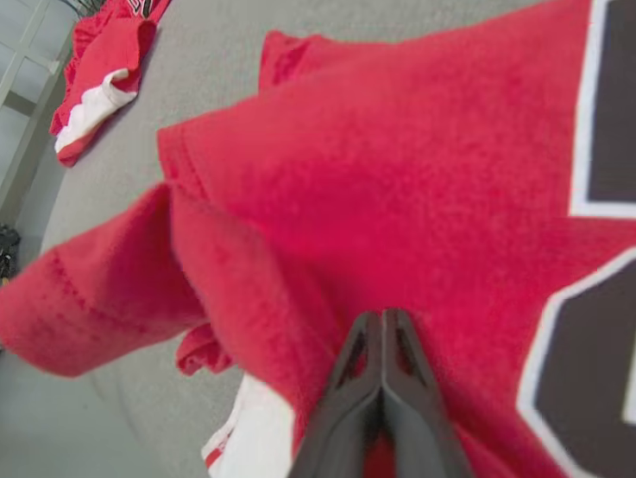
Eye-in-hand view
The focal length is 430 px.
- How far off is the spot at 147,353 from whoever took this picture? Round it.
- About 23 centimeters
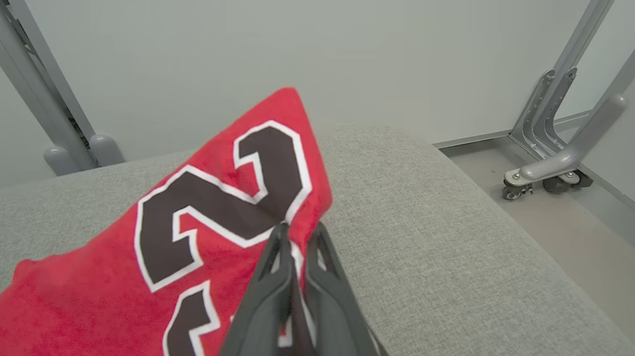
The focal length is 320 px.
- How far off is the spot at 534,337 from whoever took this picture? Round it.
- About 18 centimeters
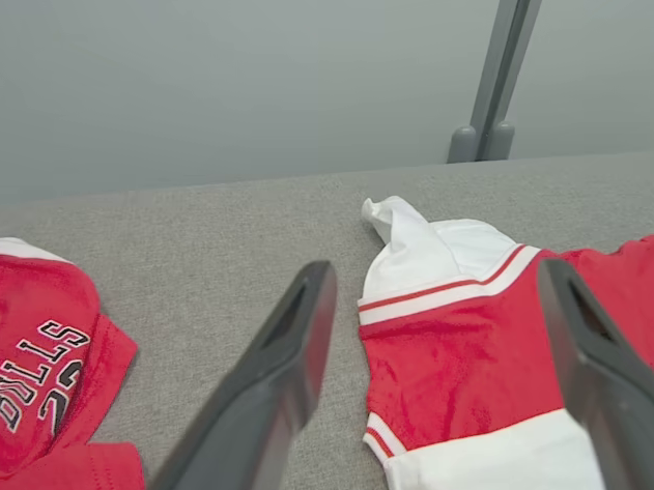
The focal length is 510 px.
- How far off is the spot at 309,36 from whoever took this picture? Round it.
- About 62 centimeters
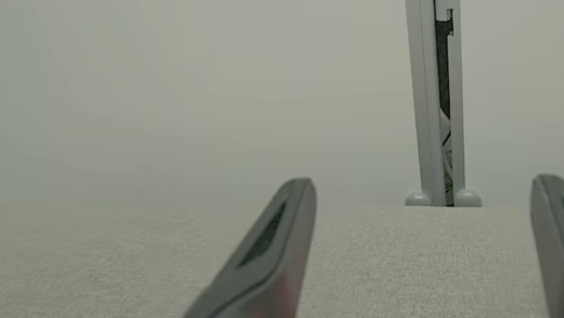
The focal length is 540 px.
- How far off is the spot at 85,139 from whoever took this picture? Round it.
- About 91 centimeters
